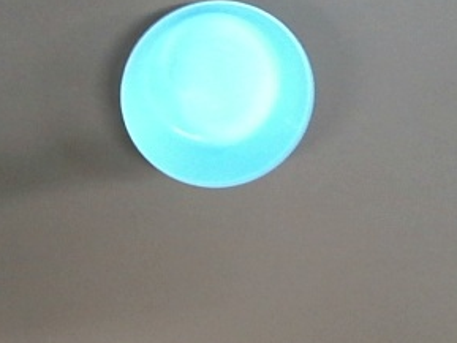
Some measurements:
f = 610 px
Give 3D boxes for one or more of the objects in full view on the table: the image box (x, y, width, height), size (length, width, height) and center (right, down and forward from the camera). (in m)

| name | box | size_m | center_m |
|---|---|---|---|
| light blue bowl | [120, 0, 195, 188] | [0.121, 0.115, 0.033] | [-0.009, -0.051, 0.404] |

